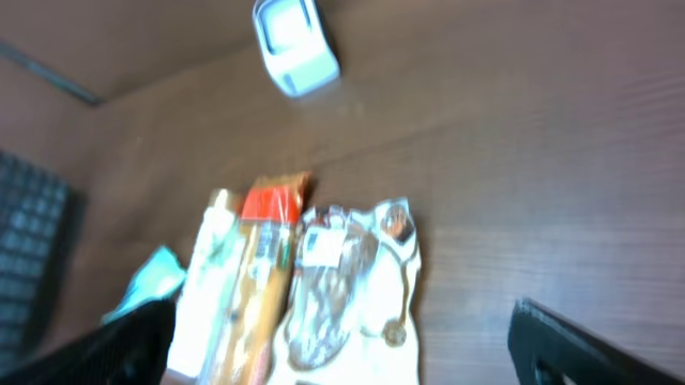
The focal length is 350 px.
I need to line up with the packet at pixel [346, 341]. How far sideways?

About 0.005 m right, I think.

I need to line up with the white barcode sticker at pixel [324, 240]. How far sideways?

About 0.016 m left, I think.

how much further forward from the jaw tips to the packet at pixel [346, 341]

Roughly 0.150 m ahead of the tips.

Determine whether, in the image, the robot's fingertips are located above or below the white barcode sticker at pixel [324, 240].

The robot's fingertips appear below the white barcode sticker at pixel [324, 240] in the image.

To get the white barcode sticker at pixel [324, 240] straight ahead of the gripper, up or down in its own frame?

It's down.

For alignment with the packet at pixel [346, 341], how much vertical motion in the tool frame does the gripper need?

Target offset 0.175 m down.

